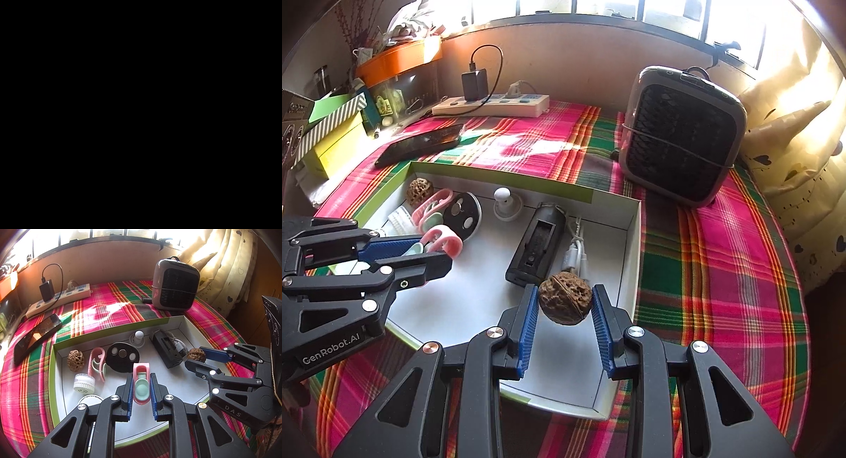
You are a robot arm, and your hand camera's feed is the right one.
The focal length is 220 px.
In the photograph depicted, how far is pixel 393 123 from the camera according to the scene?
0.39m

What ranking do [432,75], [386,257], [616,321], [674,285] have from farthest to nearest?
[432,75]
[674,285]
[386,257]
[616,321]

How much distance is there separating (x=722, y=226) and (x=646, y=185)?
106mm

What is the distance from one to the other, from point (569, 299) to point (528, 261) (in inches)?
1.70

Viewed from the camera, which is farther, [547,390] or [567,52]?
[567,52]

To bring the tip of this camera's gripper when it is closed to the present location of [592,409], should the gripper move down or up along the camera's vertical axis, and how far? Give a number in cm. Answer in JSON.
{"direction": "down", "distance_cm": 6.2}

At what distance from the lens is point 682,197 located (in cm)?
19.6

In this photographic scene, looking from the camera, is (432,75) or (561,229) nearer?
(561,229)

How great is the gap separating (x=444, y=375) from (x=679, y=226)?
0.22 meters

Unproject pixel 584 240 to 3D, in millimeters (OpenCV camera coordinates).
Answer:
(18, 3, 174)

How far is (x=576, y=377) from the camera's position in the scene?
0.362ft

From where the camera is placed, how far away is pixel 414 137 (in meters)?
0.29

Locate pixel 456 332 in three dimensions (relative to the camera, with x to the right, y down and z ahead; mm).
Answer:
(-70, 64, 123)

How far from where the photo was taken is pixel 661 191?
8.10 inches

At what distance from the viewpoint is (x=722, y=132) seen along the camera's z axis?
133mm

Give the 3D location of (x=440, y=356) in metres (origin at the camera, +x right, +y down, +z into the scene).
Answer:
(-0.044, 0.044, 0.061)

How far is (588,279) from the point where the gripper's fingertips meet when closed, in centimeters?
2.5

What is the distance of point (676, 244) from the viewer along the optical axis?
17.9 cm

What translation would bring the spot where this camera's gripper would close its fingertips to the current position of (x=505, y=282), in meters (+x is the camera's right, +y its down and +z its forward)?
(-0.041, -0.004, 0.019)

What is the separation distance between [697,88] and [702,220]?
0.14 metres

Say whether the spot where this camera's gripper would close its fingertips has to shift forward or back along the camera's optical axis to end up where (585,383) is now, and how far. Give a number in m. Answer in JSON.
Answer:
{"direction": "back", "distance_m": 0.021}

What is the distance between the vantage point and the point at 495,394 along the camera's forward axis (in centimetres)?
5.2

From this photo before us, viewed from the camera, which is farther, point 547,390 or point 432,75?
point 432,75

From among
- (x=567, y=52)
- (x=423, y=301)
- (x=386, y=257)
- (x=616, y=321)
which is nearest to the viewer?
(x=616, y=321)

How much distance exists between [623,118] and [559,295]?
387 millimetres

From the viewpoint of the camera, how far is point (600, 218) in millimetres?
178

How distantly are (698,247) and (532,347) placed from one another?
0.17 metres
